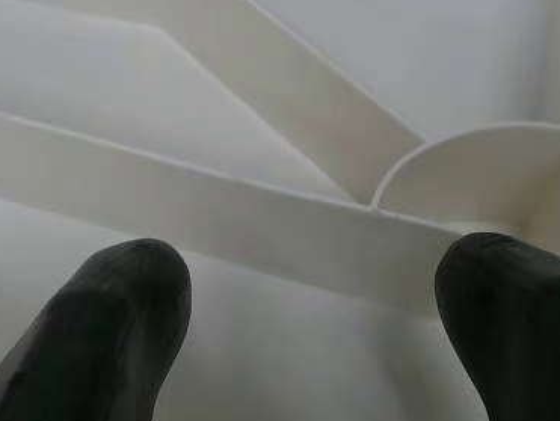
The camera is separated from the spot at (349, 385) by 4.6in.
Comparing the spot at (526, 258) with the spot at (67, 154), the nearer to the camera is the spot at (526, 258).
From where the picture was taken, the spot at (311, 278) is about 5.1in away.
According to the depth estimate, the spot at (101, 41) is 6.9in from the camera.
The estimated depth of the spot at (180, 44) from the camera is 6.8in.
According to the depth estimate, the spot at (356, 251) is 4.7in from the camera.
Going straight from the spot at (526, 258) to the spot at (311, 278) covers 2.1in.
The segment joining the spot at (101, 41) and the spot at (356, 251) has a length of 4.1in.
